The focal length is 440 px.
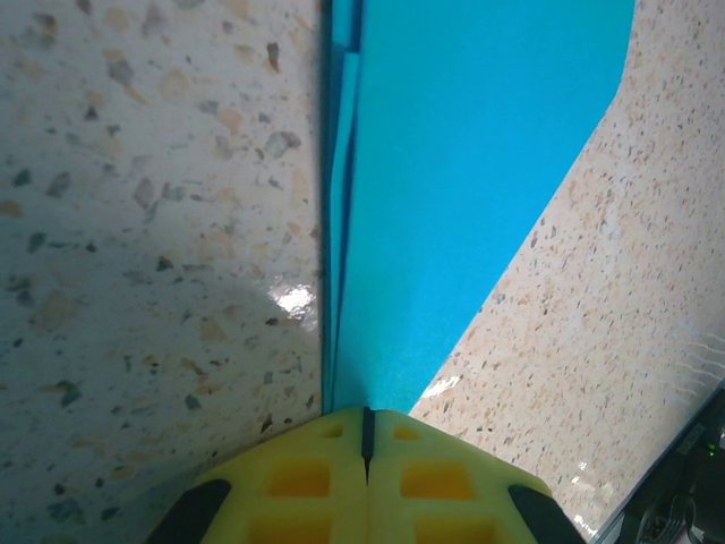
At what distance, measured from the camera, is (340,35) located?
0.218 feet

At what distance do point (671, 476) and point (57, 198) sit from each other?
1.301ft

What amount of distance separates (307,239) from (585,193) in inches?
3.80

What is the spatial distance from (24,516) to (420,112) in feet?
0.280

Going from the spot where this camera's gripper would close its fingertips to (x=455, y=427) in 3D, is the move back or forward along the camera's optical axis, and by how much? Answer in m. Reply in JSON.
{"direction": "forward", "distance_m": 0.027}

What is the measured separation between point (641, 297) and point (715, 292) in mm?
134

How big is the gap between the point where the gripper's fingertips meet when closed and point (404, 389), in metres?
0.013

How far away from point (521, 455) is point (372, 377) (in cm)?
9.3

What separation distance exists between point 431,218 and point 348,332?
0.029 metres

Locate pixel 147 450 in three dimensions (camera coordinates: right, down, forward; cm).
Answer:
(-3.2, 2.7, 6.6)

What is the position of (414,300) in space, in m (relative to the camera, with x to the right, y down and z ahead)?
(0.011, 0.006, 0.094)

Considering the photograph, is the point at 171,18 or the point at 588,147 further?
the point at 588,147

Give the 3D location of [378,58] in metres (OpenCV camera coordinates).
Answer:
(0.003, -0.034, 0.071)

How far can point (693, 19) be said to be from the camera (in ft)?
0.480

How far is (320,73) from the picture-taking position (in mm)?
67

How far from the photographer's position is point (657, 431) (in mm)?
281

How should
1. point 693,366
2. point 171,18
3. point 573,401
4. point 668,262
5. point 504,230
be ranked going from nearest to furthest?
point 171,18 < point 504,230 < point 573,401 < point 668,262 < point 693,366

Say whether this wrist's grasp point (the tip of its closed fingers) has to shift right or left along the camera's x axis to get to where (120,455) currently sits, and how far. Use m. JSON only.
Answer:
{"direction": "left", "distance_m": 0.036}

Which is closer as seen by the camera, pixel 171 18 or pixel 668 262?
pixel 171 18

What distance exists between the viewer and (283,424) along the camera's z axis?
0.081 metres

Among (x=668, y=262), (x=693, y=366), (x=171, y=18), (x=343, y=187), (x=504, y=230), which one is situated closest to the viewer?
(x=171, y=18)

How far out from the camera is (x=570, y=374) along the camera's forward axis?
16.1 cm

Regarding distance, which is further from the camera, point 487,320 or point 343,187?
point 487,320

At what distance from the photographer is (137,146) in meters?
0.054

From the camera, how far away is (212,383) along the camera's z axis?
70 millimetres

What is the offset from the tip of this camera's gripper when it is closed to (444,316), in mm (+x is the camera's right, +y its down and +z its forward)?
(18, -24, 9)

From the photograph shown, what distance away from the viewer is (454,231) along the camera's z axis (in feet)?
0.316
